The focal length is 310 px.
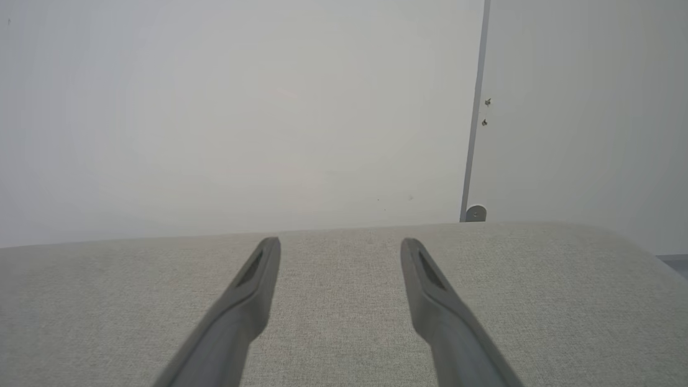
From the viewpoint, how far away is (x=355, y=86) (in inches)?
21.27

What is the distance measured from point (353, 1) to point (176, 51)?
30.2 cm

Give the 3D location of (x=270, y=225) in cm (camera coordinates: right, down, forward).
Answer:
(-15.4, 6.8, 64.0)

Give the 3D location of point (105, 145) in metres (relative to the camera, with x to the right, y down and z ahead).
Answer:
(-0.459, -0.093, 0.584)

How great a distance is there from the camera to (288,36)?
0.516 metres

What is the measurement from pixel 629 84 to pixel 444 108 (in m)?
0.359

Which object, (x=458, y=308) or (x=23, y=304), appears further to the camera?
(x=23, y=304)

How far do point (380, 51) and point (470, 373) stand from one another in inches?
21.04

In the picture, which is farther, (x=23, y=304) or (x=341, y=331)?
(x=23, y=304)

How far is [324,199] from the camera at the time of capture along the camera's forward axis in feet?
2.019

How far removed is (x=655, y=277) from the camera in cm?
30.1

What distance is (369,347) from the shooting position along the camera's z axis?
0.239 meters

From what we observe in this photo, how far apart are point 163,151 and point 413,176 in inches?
18.90

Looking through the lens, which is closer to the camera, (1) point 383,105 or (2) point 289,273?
(2) point 289,273

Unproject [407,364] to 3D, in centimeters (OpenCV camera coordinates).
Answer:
(4.8, 12.9, 22.3)

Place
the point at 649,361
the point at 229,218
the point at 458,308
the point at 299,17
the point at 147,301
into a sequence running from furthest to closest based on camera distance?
the point at 229,218 > the point at 299,17 > the point at 147,301 > the point at 649,361 > the point at 458,308

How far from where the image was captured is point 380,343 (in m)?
0.241

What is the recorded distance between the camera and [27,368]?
239 millimetres

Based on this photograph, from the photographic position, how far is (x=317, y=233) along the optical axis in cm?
43.8

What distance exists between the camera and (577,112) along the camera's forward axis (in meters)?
0.595

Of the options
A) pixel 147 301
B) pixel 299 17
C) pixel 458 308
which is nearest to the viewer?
pixel 458 308

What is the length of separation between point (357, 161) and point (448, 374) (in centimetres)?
53.1

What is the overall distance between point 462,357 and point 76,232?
85.9 centimetres
